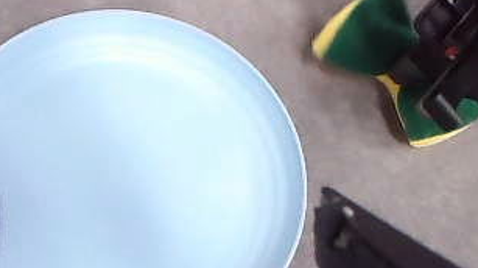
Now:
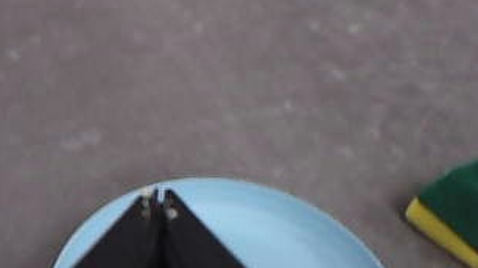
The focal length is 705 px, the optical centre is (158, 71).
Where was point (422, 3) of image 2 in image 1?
out of view
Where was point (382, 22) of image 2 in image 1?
out of view
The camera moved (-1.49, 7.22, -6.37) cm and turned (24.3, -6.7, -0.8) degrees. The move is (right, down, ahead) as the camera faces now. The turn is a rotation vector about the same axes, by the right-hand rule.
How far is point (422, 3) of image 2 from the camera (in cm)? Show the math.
Same point in image 1: out of view, so can't triangulate
Depth by eye ≈ 77.4 cm
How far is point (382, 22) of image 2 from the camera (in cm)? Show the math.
Same point in image 1: out of view, so can't triangulate
Depth by eye ≈ 73.1 cm
